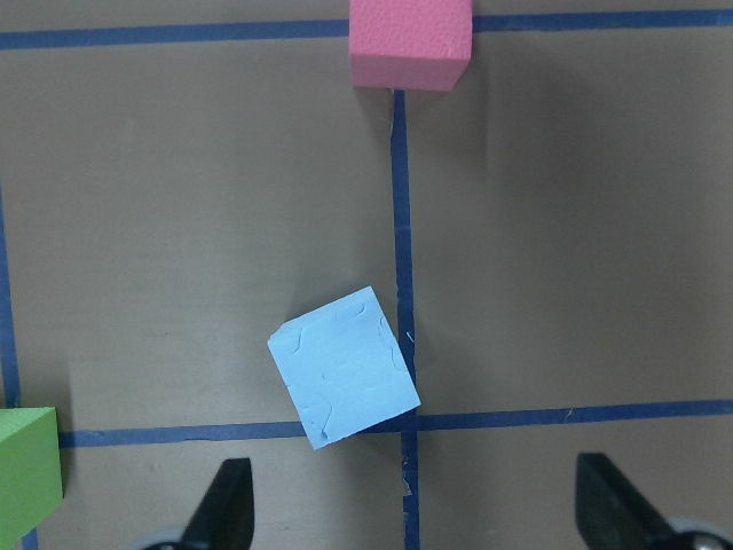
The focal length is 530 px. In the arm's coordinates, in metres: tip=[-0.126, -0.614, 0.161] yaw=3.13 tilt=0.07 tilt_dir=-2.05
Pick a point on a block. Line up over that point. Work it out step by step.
Block: at (345, 367)
Where the gripper would land: (389, 381)
Offset right in the image ≈ -0.022 m
Offset up in the image ≈ 0.008 m
Image right, in the arm's axes = (cos(yaw), sin(yaw)) = (cos(3.13), sin(3.13)) = (-1.000, 0.012)
Image up, in the arm's axes = (-sin(yaw), cos(yaw)) = (-0.012, -1.000)
Move = offset right × image right + offset up × image up = -0.022 × (-1.000, 0.012) + 0.008 × (-0.012, -1.000) = (0.022, -0.008) m
Target = tip + move = (-0.126, -0.614) + (0.022, -0.008) = (-0.104, -0.622) m
Length of the move = √(0.022² + (-0.008)²) = 0.023 m
Lined up to begin with (within 0.02 m)? 0.023 ≥ 0.02, so no
